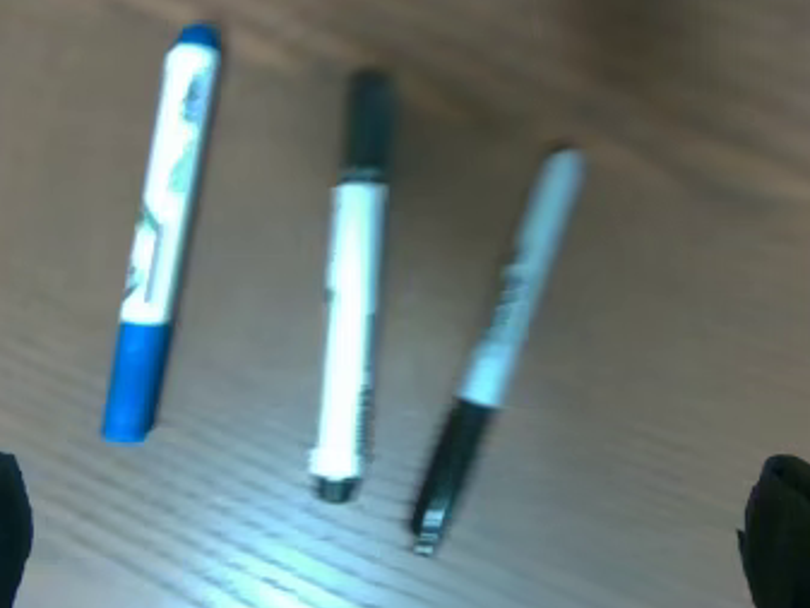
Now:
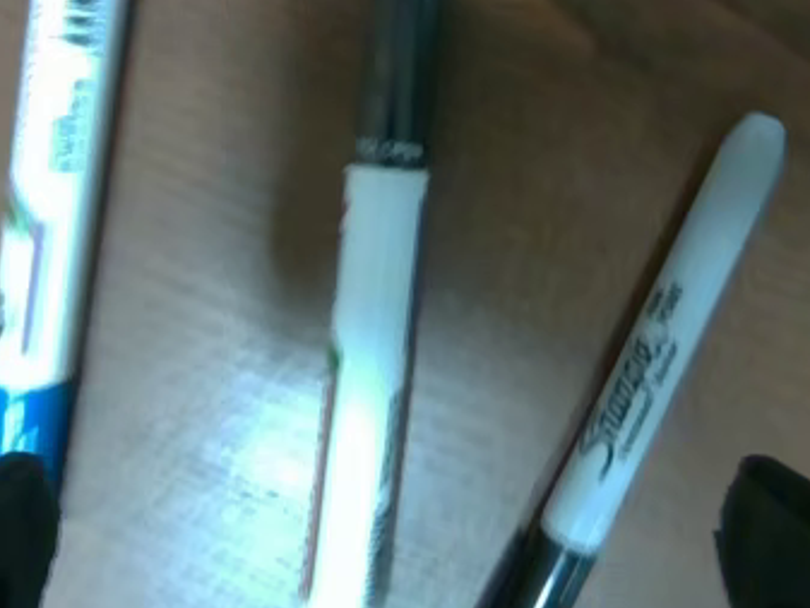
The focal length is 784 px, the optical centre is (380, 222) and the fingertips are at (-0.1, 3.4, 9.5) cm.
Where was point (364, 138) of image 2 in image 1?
[346, 168]
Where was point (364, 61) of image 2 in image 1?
[344, 128]
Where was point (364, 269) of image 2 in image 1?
[350, 240]
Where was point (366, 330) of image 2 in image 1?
[351, 276]
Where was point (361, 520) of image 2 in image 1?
[351, 392]
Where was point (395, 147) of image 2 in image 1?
[365, 171]
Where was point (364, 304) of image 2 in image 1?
[349, 261]
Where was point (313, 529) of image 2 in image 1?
[322, 402]
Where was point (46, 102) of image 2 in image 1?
[167, 154]
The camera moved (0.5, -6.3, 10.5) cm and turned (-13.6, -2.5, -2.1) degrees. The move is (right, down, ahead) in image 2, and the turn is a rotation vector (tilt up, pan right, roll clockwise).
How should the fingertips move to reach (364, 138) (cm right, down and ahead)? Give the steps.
Same point in image 1: (346, 168)
Lens distortion: small
With the camera's turn undone = (346, 168) rotated by (13.6, 2.5, 2.1) degrees = (385, -26)
Disparity in y = -26 - 138 = -164 px
Pixels from centre = -26 - 222 = -248 px
Depth = (focal length · move down - pixels from centre · move ahead) / disparity = (784 · (-6.3) - (-248) · 10.5) / (-164) = (-4939.2 - (-2604)) / (-164) = -2335.2 / (-164) = 14.2 cm
Right of the camera = (x - centre x) · depth / focal length = (364 - 380) · 14.2 / 784 = -0.3 cm
Down from the camera = (y - centre y) · depth / focal length = (138 - 222) · 14.2 / 784 = -1.5 cm
From the fingertips = (right, down, depth) - fingertips = (-0.3, -1.5, 14.2) - (-0.1, 3.4, 9.5) = (-0.2, -4.9, 4.7) cm
Between the fingers? no
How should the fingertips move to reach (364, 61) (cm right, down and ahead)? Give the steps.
Same point in image 1: (344, 128)
Lens distortion: small
With the camera's turn undone = (344, 128) rotated by (13.6, 2.5, 2.1) degrees = (384, -71)
Disparity in y = -71 - 61 = -132 px
Pixels from centre = -71 - 222 = -293 px
Depth = (focal length · move down - pixels from centre · move ahead) / disparity = (784 · (-6.3) - (-293) · 10.5) / (-132) = (-4939.2 - (-3076.5)) / (-132) = -1862.7 / (-132) = 14.1 cm
Right of the camera = (x - centre x) · depth / focal length = (364 - 380) · 14.1 / 784 = -0.3 cm
Down from the camera = (y - centre y) · depth / focal length = (61 - 222) · 14.1 / 784 = -2.9 cm
From the fingertips = (right, down, depth) - fingertips = (-0.3, -2.9, 14.1) - (-0.1, 3.4, 9.5) = (-0.2, -6.3, 4.6) cm
Between the fingers? no
